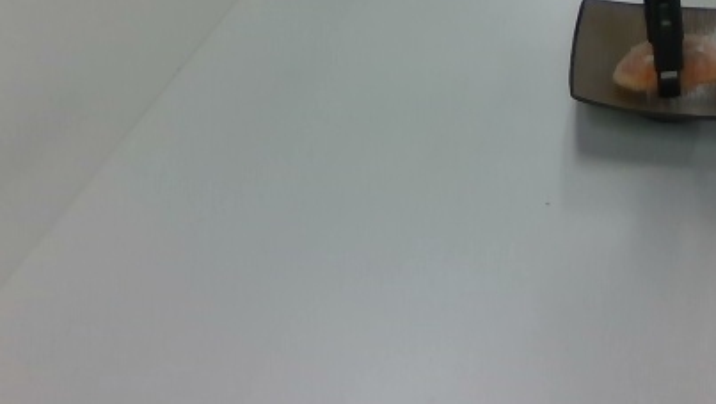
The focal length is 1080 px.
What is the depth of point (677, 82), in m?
1.123
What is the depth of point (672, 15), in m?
1.080
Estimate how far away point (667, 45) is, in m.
1.072
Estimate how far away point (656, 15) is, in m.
1.083
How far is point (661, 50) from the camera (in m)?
1.077
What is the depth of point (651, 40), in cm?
110.7
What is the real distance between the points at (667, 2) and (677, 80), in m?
0.092
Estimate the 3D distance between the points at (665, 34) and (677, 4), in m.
0.051
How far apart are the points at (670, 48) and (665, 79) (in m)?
0.052
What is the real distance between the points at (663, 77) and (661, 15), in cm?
7.5
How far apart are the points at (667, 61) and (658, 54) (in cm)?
1.7
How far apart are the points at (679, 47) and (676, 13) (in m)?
0.036
